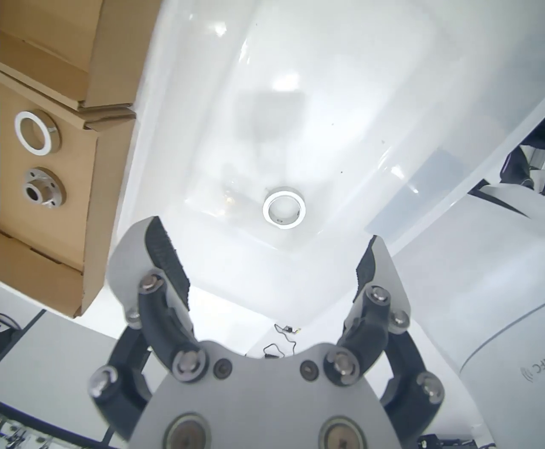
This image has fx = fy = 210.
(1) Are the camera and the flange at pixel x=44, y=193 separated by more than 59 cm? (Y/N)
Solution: N
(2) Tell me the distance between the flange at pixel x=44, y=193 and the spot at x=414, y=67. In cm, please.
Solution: 42.8
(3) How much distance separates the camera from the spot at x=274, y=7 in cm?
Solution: 15.1
